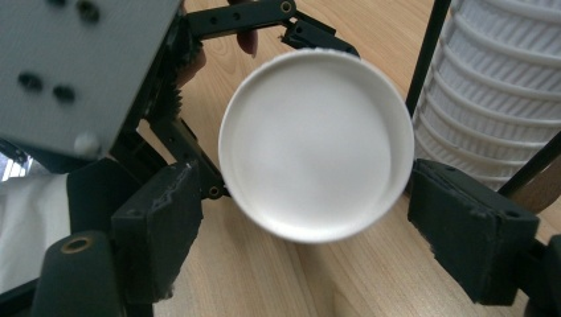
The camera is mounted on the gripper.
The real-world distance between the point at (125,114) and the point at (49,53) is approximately 22 millimeters.
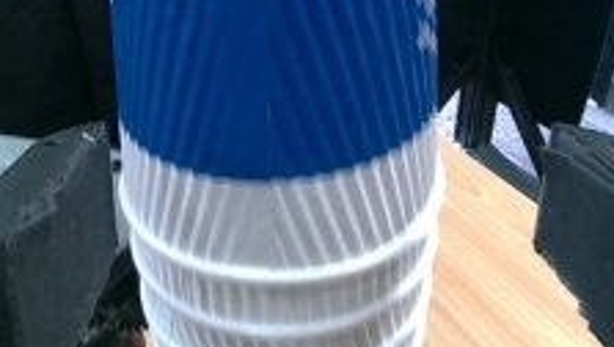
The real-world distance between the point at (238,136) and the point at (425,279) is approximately 68 millimeters.
